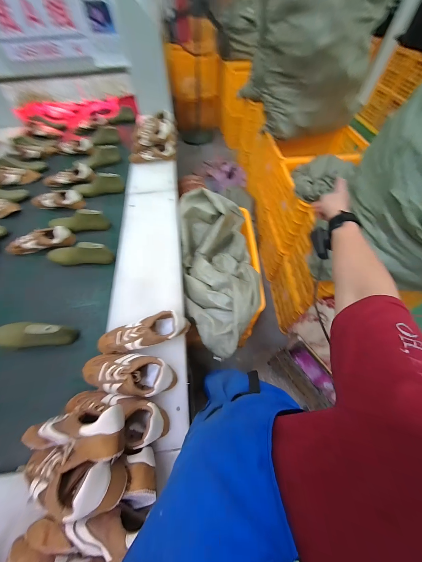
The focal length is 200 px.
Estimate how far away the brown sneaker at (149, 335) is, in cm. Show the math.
Edge pixels: (98, 351), (186, 319)
Real size parallel to the image plane: about 27.3 cm
Apparent size = sqrt((186 - 98)^2 + (351 - 319)^2) = 94 px
Depth = focal length * real size / apparent size = 200 * 27.3 / 94 = 58.1 cm
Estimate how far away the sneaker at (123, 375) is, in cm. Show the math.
Edge pixels: (82, 369), (177, 379)
Real size parallel to the image plane: about 25.4 cm
Apparent size = sqrt((177 - 82)^2 + (379 - 369)^2) = 96 px
Depth = focal length * real size / apparent size = 200 * 25.4 / 96 = 52.9 cm
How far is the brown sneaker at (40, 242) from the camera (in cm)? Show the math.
Edge pixels: (5, 248), (75, 235)
Real size parallel to the image plane: about 30.8 cm
Apparent size = sqrt((75 - 5)^2 + (248 - 235)^2) = 71 px
Depth = focal length * real size / apparent size = 200 * 30.8 / 71 = 86.8 cm
